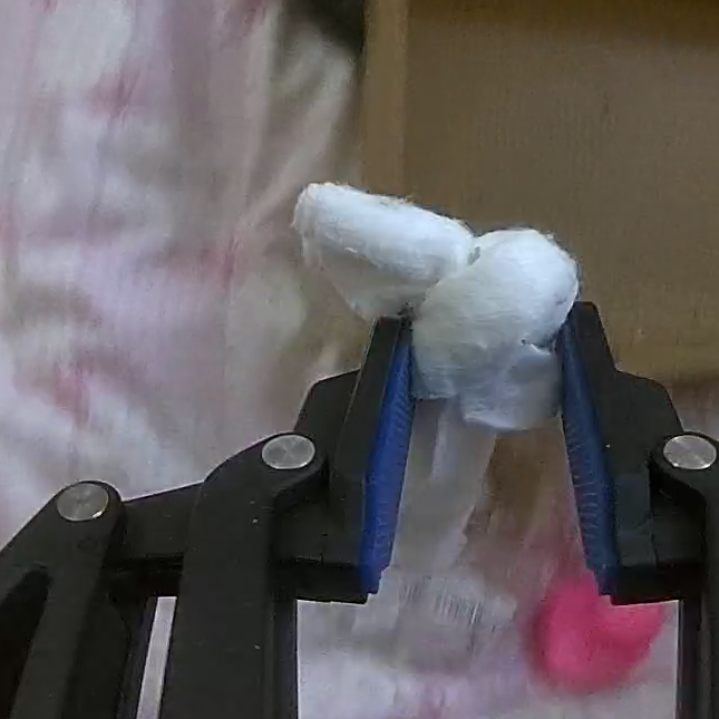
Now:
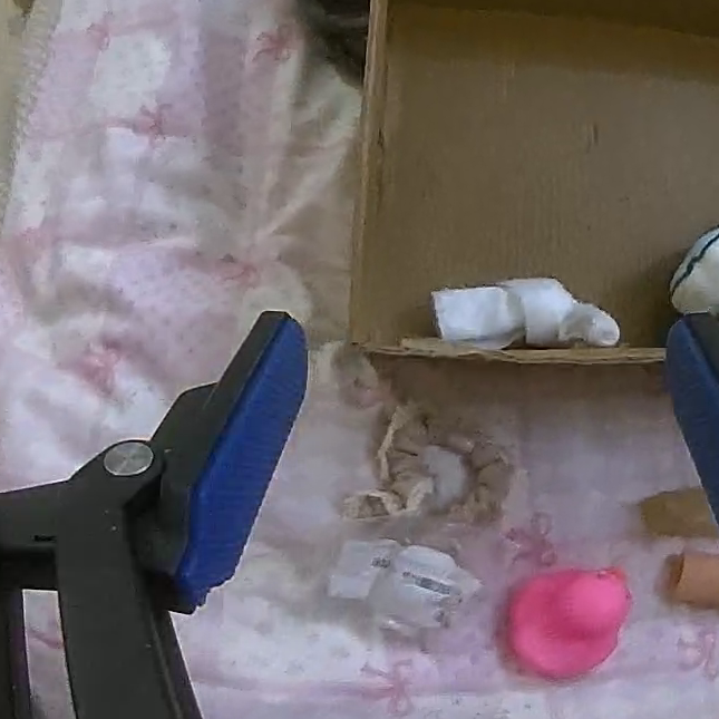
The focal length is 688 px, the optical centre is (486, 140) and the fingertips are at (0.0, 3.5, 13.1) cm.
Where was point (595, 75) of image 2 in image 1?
[604, 44]
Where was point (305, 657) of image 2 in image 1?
[333, 691]
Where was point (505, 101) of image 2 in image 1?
[513, 72]
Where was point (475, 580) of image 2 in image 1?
[502, 597]
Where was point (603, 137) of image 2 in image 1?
[613, 112]
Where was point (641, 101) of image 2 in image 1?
[650, 74]
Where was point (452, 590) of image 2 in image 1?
[480, 609]
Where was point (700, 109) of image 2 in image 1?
[709, 82]
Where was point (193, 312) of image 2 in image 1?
[174, 318]
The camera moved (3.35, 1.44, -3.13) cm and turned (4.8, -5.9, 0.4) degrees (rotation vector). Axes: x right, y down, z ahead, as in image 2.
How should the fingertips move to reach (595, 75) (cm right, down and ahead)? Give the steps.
Same point in image 1: (604, 44)
Lens distortion: small
Corrected for the turn = (604, 44) rotated by (-4.8, 5.9, -0.4) degrees = (677, 100)
Parallax in x = 677 − 595 = 82 px
Pixels from centre = 677 − 486 = 191 px
Depth = (focal length × move right − pixels from centre × move ahead) / parallax = (688 × 3.35 − 191 × (-3.13)) / 82 = (2304.8 − (-597.83)) / 82 = 2902.63 / 82 = 35.4 cm
Right of the camera = (x − centre x) × depth / focal length = (595 − 486) × 35.4 / 688 = 5.6 cm
Down from the camera = (y − centre y) × depth / focal length = (75 − 140) × 35.4 / 688 = -3.3 cm
From the fingertips = (right, down, depth) − fingertips = (5.6, -3.3, 35.4) − (0.0, 3.5, 13.1) = (5.6, -6.8, 22.3) cm
Between the fingers? no
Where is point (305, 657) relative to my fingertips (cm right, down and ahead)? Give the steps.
Same point in image 1: (333, 691)
Lens distortion: too large to triangulate
Depth ≈ 19.9 cm
Right of the camera ≈ -6.8 cm
Down from the camera ≈ 19.5 cm
From the fingertips = (right, down, depth) − fingertips = (-6.8, 19.5, 19.9) − (0.0, 3.5, 13.1) = (-6.8, 16.0, 6.8) cm
Between the fingers? no
